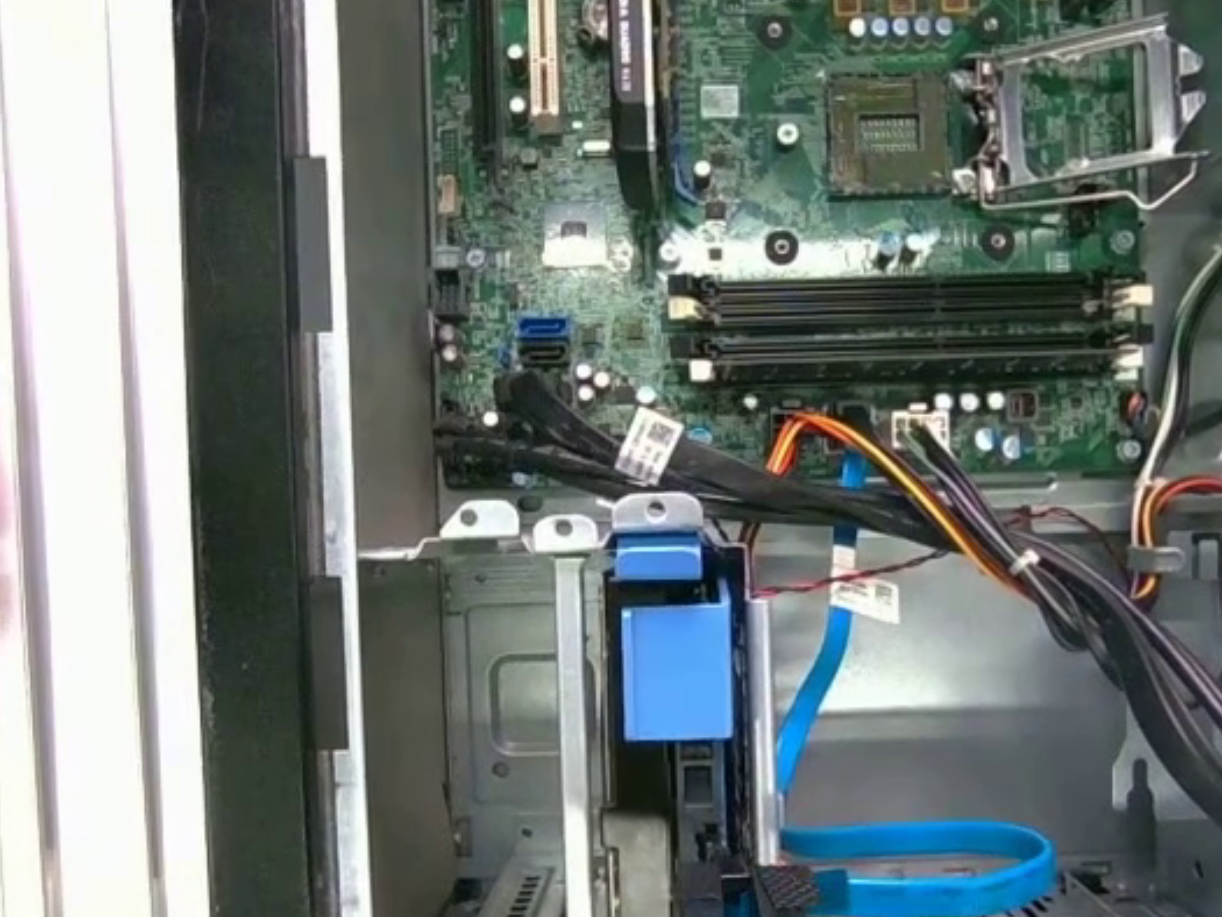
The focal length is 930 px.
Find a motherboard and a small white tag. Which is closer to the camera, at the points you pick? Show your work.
Motherboard: pixel (713, 222), depth ≈ 31.9 cm
Small white tag: pixel (650, 438), depth ≈ 24.8 cm
Comparison: 24.8 < 31.9
Closer: small white tag
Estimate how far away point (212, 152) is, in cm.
16.1
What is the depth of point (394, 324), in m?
0.26
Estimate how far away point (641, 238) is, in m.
0.32
